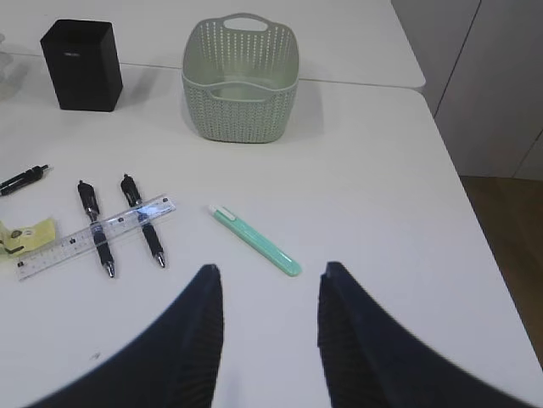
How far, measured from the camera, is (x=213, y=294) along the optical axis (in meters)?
0.097

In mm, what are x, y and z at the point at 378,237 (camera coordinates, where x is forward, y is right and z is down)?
(471, 120, 56)

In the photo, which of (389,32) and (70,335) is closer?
(70,335)

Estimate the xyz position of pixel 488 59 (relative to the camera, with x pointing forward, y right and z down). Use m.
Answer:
(1.336, 0.685, -0.406)

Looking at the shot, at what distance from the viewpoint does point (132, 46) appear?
0.761 meters

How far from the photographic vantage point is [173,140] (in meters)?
0.572

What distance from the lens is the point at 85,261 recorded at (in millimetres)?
421

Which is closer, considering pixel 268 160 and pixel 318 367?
pixel 318 367

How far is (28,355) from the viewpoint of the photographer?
1.150 ft

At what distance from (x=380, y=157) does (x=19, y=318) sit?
454 mm

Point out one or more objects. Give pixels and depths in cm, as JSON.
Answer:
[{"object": "mint-green pen", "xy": [255, 240], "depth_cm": 44.3}]

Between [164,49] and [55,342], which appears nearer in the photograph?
[55,342]

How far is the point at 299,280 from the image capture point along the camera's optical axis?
42.2 centimetres

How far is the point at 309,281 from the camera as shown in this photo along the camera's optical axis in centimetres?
42.1

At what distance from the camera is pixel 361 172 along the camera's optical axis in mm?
552

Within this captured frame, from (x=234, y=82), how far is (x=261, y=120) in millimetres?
129

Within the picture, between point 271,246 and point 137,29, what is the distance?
0.581 m

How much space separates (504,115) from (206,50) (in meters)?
1.232
